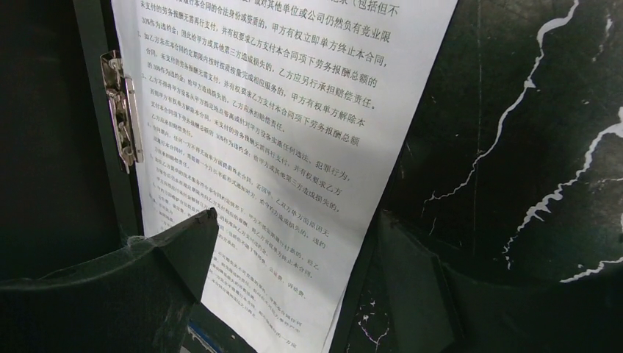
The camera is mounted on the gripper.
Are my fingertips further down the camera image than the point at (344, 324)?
no
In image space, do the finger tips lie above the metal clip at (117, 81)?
no
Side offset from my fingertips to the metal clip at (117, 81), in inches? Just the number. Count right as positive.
-5.5
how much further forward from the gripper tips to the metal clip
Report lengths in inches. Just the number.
5.2
